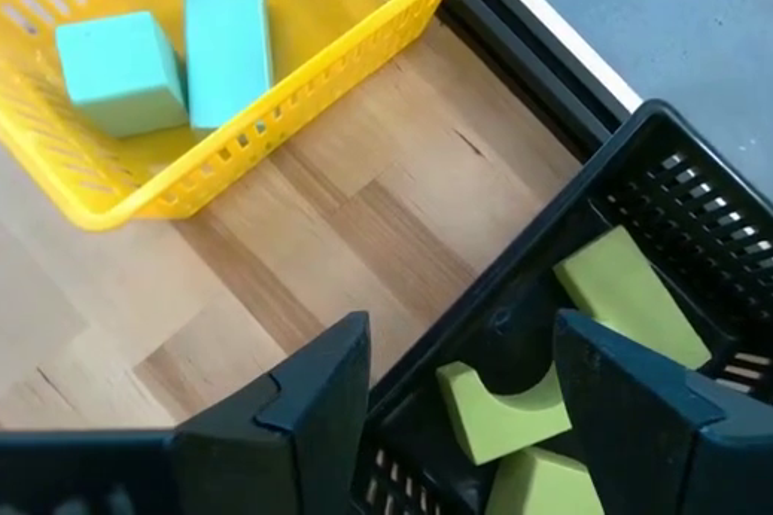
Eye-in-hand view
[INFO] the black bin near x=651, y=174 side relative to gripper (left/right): right
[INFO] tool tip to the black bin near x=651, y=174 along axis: 78 mm
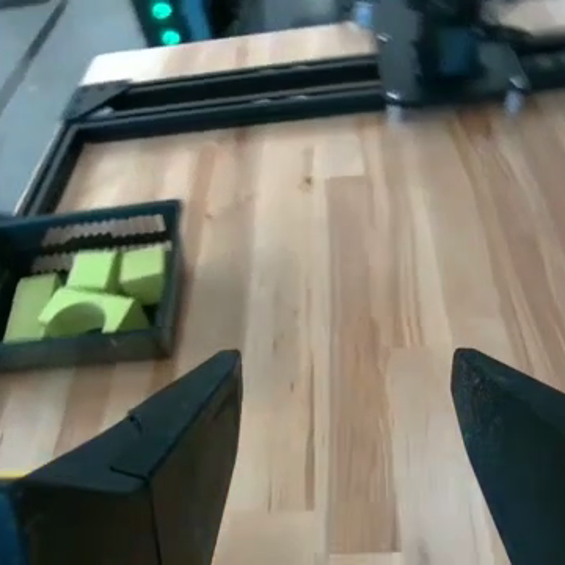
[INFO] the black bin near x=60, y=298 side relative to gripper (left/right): left
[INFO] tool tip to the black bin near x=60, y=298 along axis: 221 mm
